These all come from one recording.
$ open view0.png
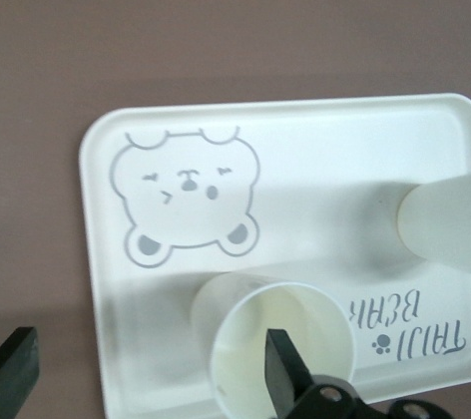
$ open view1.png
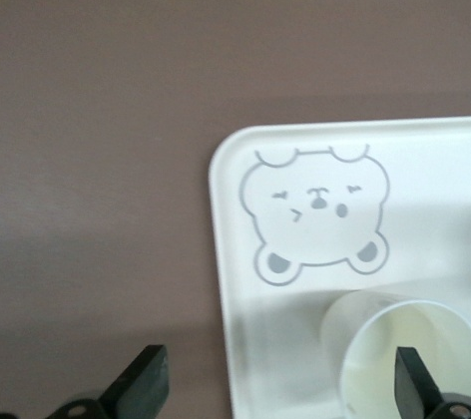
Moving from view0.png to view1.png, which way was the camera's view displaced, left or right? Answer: left
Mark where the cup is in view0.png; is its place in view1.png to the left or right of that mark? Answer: right
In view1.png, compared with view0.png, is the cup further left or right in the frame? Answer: right
